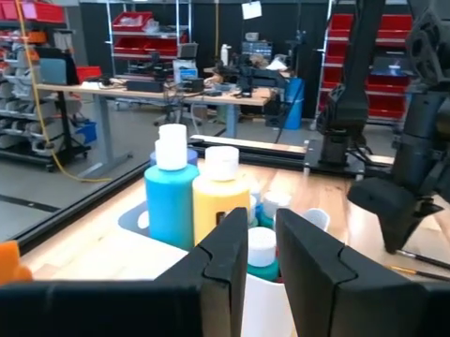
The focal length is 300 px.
Measured left/right from the fingertips, the yellow bottle at 219,199 sits 2.2 cm to the left.
The blue bottle at 169,192 lies ahead of the gripper tips, along the gripper axis, by 13.9 cm.
Relative to the end effector, the blue bottle at 169,192 falls on the left.
